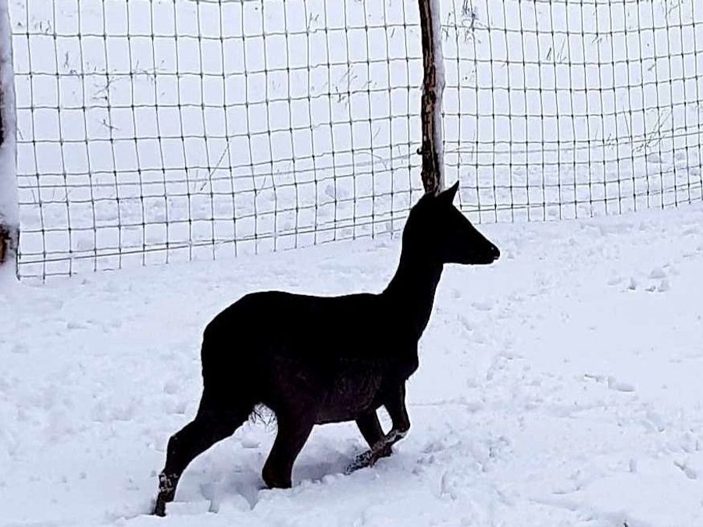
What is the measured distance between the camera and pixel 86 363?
5321mm

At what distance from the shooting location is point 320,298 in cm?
422

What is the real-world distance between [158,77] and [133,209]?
161 inches

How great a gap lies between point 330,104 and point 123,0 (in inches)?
148

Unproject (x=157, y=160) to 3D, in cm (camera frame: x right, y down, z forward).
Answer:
(-158, -84, 1022)

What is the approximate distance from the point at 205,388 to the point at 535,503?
3.60 feet

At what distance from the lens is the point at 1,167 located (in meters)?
6.48

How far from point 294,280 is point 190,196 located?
7.89 ft

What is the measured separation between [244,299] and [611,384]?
5.58 ft

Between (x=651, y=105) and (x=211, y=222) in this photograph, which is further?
(x=651, y=105)

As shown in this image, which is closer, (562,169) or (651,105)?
(562,169)

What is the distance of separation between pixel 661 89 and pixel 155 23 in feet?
18.2

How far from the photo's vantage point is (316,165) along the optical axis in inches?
391

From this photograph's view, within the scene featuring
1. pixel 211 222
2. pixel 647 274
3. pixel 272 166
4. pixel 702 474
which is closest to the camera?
pixel 702 474

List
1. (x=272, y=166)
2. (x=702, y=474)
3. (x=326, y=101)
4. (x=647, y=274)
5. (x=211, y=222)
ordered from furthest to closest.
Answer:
(x=326, y=101) → (x=272, y=166) → (x=211, y=222) → (x=647, y=274) → (x=702, y=474)

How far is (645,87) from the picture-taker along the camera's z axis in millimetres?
12970

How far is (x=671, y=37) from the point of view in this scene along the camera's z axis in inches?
572

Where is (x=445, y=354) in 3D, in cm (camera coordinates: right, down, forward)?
(41, 39, 548)

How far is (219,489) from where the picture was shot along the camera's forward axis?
164 inches

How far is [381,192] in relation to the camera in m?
9.01

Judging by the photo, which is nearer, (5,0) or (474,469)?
(474,469)

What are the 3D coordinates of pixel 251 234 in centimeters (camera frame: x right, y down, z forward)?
(-61, -18, 777)

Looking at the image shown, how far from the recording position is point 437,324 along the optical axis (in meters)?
5.87
